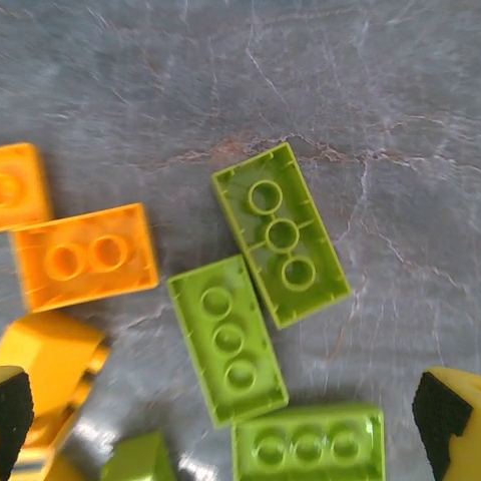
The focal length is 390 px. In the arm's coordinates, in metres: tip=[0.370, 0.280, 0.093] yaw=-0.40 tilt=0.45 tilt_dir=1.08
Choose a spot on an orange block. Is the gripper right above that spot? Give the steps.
Orange block: at (89, 256)
Going straight down, the gripper lands at: (214, 324)
Error right in the image ≈ -0.046 m
Error up in the image ≈ 0.027 m
Image right, in the arm's axes = (cos(yaw), sin(yaw)) = (cos(-0.40), sin(-0.40)) = (0.921, -0.389)
Image up, in the arm's axes = (-sin(yaw), cos(yaw)) = (0.389, 0.921)
Move = error right * image right + error up * image up = -0.046 * (0.921, -0.389) + 0.027 * (0.389, 0.921) = (-0.032, 0.043) m
New position = tip + move = (0.370, 0.280) + (-0.032, 0.043) = (0.338, 0.323) m
Distance to move = sqrt((-0.032)^2 + 0.043^2) = 0.054 m
Lined up (within 0.02 m)? 0.054 >= 0.02, so no
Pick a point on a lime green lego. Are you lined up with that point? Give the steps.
Lime green lego: at (279, 229)
Going straight down, the gripper lands at: (214, 324)
Error right in the image ≈ 0.024 m
Error up in the image ≈ 0.037 m
Image right, in the arm's axes = (cos(yaw), sin(yaw)) = (cos(-0.40), sin(-0.40)) = (0.921, -0.389)
Image up, in the arm's axes = (-sin(yaw), cos(yaw)) = (0.389, 0.921)
Move = error right * image right + error up * image up = 0.024 * (0.921, -0.389) + 0.037 * (0.389, 0.921) = (0.036, 0.025) m
New position = tip + move = (0.370, 0.280) + (0.036, 0.025) = (0.406, 0.305) m
Distance to move = sqrt(0.036^2 + 0.025^2) = 0.044 m
Lined up (within 0.02 m)? 0.044 >= 0.02, so no
